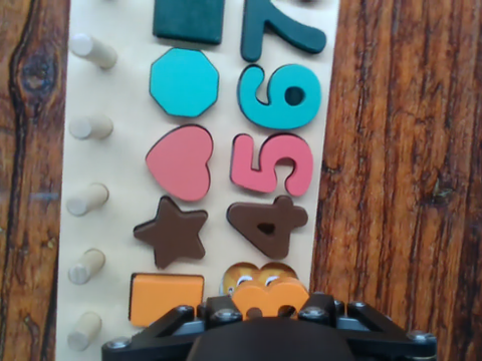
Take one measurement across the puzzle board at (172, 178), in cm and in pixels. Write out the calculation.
Real span ≈ 14.2 cm
Endpoints: (63, 173), (318, 185)
Span in pixels = sqrt((318 - 63)^2 + (185 - 173)^2) = 255 px
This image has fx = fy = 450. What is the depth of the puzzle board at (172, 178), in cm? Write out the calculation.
Distance from the camera = focal length * real span / span in pixels = 450 * 14.2 / 255 = 25.1 cm
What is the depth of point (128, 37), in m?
0.24
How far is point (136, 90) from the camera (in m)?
0.25
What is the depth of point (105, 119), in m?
0.24
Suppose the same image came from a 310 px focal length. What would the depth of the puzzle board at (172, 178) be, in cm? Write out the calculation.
Distance from the camera = focal length * real span / span in pixels = 310 * 14.2 / 255 = 17.3 cm
